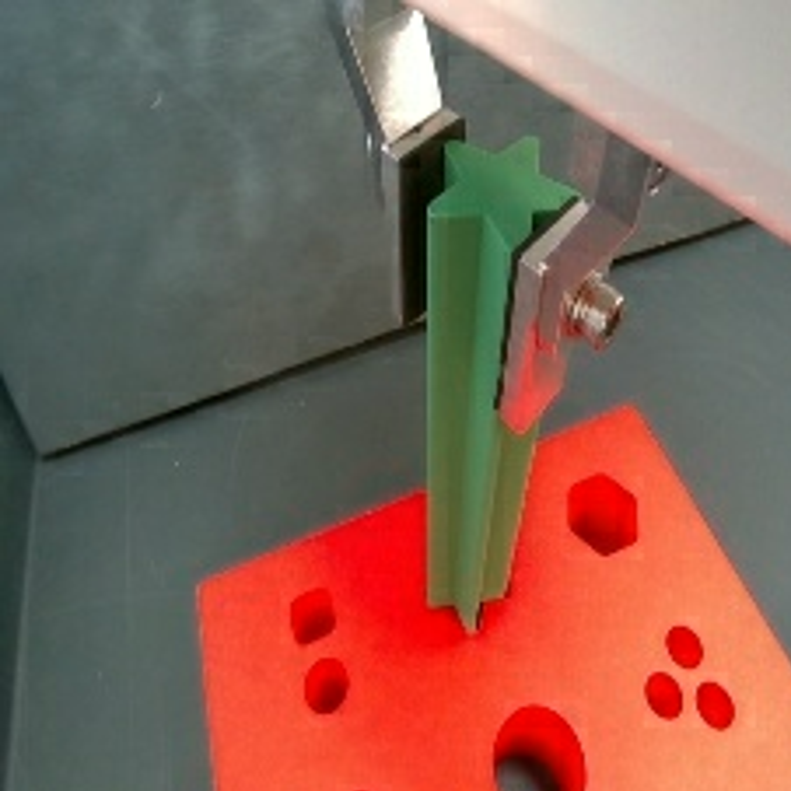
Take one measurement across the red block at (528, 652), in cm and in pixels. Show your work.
True span ≈ 24.3 cm
Opposite edges: (204, 652), (782, 652)
Apparent span = 782 − 204 = 578 px
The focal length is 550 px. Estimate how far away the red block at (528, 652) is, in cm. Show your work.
Depth = focal length × true span ÷ apparent span = 550 × 24.3 ÷ 578 = 23.1 cm
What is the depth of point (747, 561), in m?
0.305
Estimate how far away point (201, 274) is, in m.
0.348
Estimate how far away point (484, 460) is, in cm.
15.4
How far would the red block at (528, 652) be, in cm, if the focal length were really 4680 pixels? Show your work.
Depth = focal length × true span ÷ apparent span = 4680 × 24.3 ÷ 578 = 196.8 cm
